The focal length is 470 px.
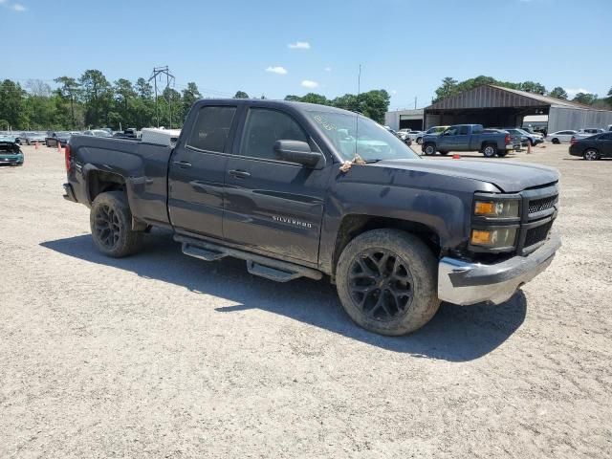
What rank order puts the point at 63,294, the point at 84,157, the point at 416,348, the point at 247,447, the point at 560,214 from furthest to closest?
the point at 560,214
the point at 84,157
the point at 63,294
the point at 416,348
the point at 247,447

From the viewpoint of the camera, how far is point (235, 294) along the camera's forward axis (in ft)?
15.3

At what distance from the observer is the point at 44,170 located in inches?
707

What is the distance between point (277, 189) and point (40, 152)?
34.8 m

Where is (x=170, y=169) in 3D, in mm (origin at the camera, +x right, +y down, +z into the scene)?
(-1451, -641, 5016)

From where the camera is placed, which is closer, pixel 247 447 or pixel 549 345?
pixel 247 447

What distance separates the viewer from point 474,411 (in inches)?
110

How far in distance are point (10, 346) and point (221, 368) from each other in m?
1.66

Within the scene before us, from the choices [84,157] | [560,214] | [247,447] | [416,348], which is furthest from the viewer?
[560,214]

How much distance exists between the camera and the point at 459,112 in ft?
197

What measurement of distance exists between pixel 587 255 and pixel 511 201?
365cm

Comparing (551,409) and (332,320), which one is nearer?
(551,409)

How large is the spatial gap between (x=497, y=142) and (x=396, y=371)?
79.7 feet

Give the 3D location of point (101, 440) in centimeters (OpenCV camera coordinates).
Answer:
(-109, 112, 249)

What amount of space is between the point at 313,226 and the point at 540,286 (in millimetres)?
2717

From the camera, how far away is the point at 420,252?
3551 millimetres

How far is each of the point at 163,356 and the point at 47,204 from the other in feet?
26.2

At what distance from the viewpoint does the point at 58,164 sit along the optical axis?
2131 centimetres

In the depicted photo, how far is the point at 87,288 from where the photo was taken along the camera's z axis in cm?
476

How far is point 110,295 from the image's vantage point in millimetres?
4562

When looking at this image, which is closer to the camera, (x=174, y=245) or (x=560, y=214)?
(x=174, y=245)

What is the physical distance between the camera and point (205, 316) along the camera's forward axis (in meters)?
4.12

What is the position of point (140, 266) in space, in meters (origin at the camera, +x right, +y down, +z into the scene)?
(-1.97, 0.44, 5.54)
